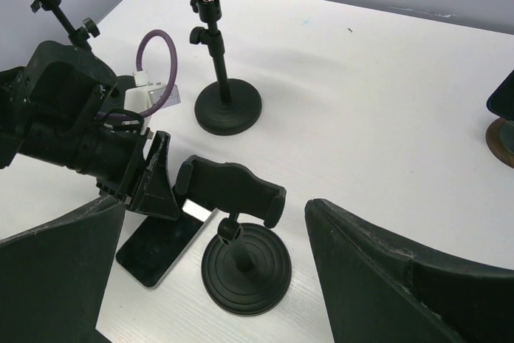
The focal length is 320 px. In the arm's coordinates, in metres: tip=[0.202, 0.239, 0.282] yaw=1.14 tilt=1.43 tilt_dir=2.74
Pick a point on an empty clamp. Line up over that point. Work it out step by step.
Empty clamp: pixel (229, 186)
Going straight down, the gripper lands at: (256, 296)
Offset right in the picture ≈ -0.002 m
Offset up in the picture ≈ 0.045 m
Picture right, in the arm's axes = (cos(yaw), sin(yaw)) = (cos(1.14), sin(1.14)) = (0.418, 0.909)
Picture up, in the arm's axes = (-sin(yaw), cos(yaw)) = (-0.909, 0.418)
Move = offset right × picture right + offset up × picture up = -0.002 × (0.418, 0.909) + 0.045 × (-0.909, 0.418) = (-0.042, 0.017) m
Goal = tip + move = (0.202, 0.239) + (-0.042, 0.017) = (0.160, 0.256) m
Distance to move = √((-0.042)² + 0.017²) = 0.045 m
Lined up before the move (within 0.02 m)? 0.045 ≥ 0.02, so no
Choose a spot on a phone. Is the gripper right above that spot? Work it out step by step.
Phone: pixel (162, 243)
Going straight down, the gripper lands at: (256, 296)
Offset right in the picture ≈ -0.122 m
Offset up in the picture ≈ 0.072 m
Picture right, in the arm's axes = (cos(yaw), sin(yaw)) = (cos(1.14), sin(1.14)) = (0.418, 0.909)
Picture up, in the arm's axes = (-sin(yaw), cos(yaw)) = (-0.909, 0.418)
Move = offset right × picture right + offset up × picture up = -0.122 × (0.418, 0.909) + 0.072 × (-0.909, 0.418) = (-0.116, -0.081) m
Goal = tip + move = (0.202, 0.239) + (-0.116, -0.081) = (0.086, 0.158) m
Distance to move = √((-0.116)² + (-0.081)²) = 0.141 m
Lined up (within 0.02 m)? 0.141 ≥ 0.02, so no
